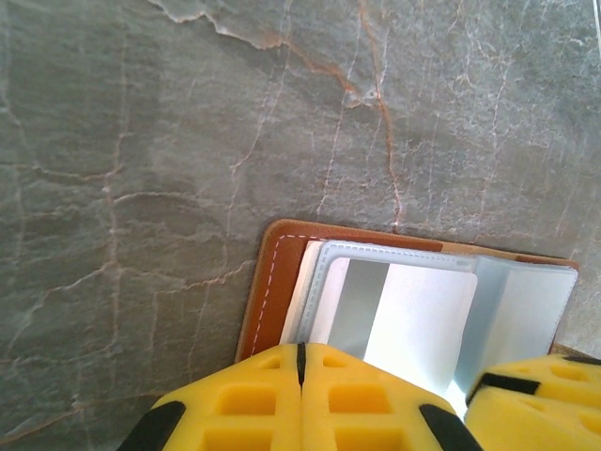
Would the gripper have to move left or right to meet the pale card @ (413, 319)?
Right, judging by the image.
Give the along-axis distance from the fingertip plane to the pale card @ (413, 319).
Approximately 0.019 m.
